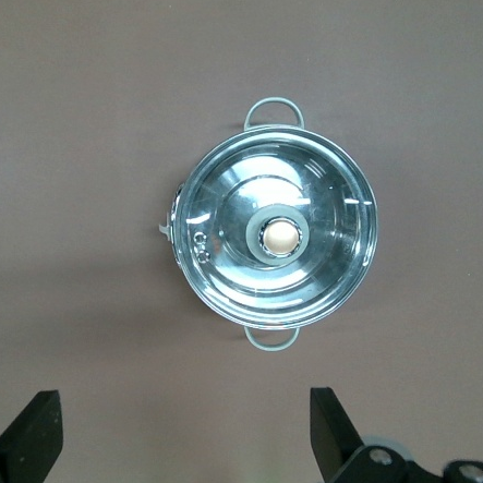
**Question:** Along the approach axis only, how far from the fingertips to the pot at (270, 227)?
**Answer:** Roughly 294 millimeters.

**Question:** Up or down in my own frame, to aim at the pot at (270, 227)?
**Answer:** Up.

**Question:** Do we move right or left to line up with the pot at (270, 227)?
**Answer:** Right.

